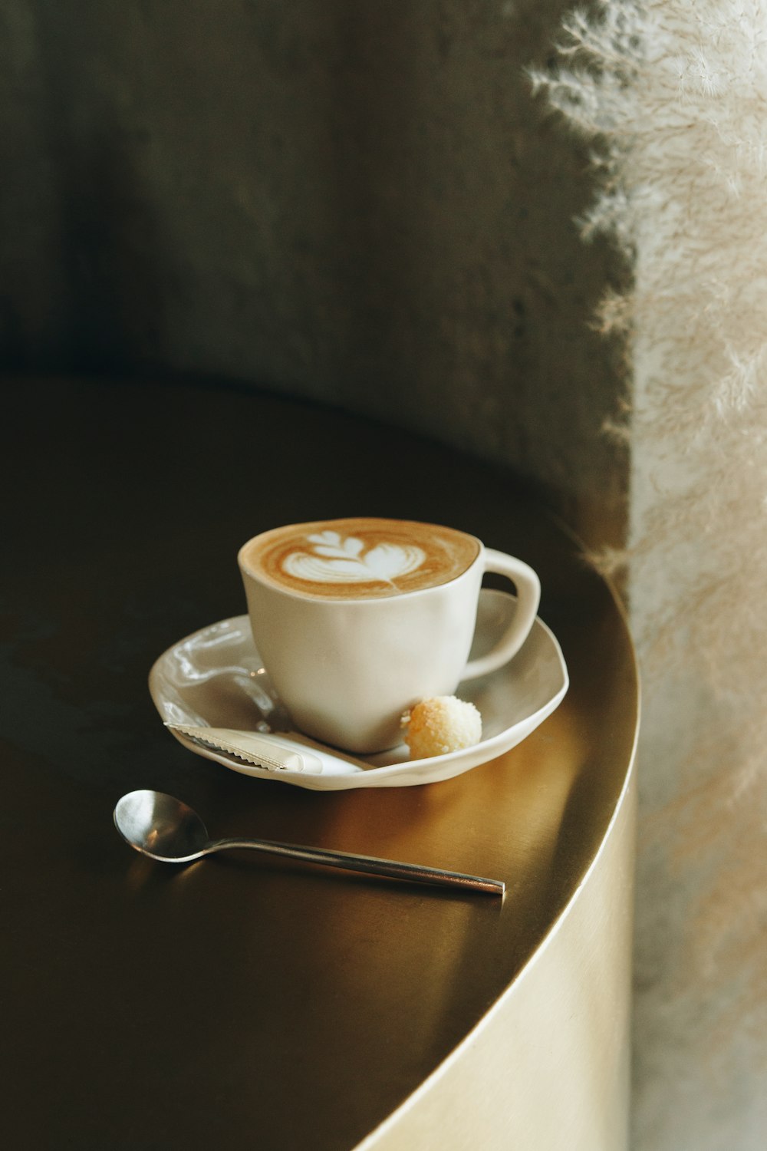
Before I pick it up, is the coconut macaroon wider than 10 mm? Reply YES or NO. YES
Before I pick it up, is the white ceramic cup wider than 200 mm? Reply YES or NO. NO
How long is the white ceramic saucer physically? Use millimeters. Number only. 159
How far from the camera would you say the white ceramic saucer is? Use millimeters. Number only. 551
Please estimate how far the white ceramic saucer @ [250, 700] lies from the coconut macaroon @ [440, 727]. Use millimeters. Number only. 94
